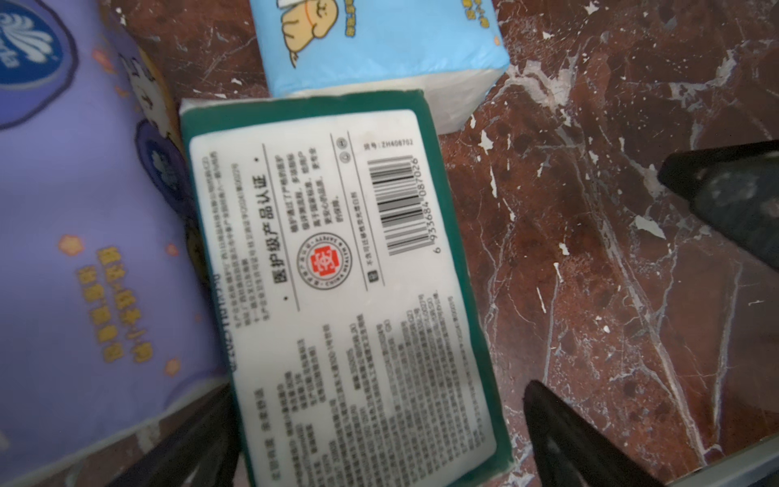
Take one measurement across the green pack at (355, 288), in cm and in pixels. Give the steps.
Real size ≈ 8.1 cm
Edges: (219, 317), (466, 266)
Apparent size = √((466 - 219)² + (317 - 266)²) = 252 px
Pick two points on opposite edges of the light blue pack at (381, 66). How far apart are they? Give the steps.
Real size ≈ 9.9 cm
Edges: (264, 66), (507, 66)
Apparent size = 507 - 264 = 243 px
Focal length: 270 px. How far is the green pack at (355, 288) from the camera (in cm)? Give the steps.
Distance = focal length × real size / apparent size = 270 × 8.1 / 252 = 8.7 cm
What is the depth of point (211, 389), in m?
0.083
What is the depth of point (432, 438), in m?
0.089
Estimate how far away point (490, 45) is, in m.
0.112
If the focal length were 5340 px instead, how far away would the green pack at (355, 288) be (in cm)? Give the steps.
Distance = focal length × real size / apparent size = 5340 × 8.1 / 252 = 171.6 cm
